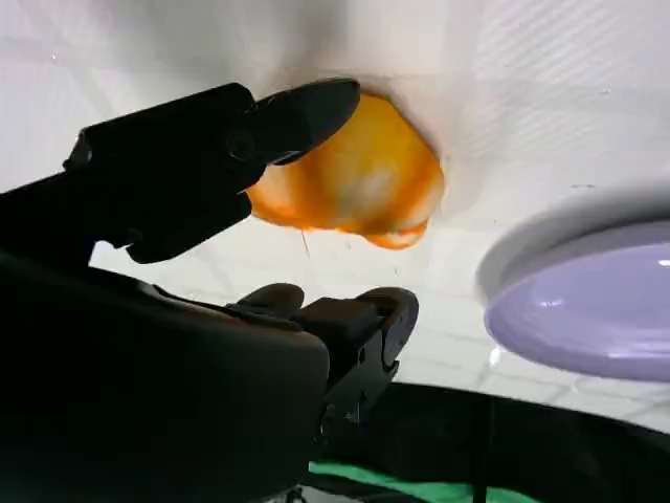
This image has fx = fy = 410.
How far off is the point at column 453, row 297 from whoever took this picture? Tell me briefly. Around 30.3 cm.
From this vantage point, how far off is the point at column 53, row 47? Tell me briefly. The point at column 53, row 47 sits about 19.0 cm away.
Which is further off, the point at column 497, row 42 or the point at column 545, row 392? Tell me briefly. The point at column 545, row 392 is farther.
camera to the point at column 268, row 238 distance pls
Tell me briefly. Maybe 29.0 cm.
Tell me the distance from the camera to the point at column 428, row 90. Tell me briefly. The point at column 428, row 90 sits about 16.8 cm away.
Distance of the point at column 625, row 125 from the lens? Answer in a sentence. The camera is 16.1 cm from the point at column 625, row 125.
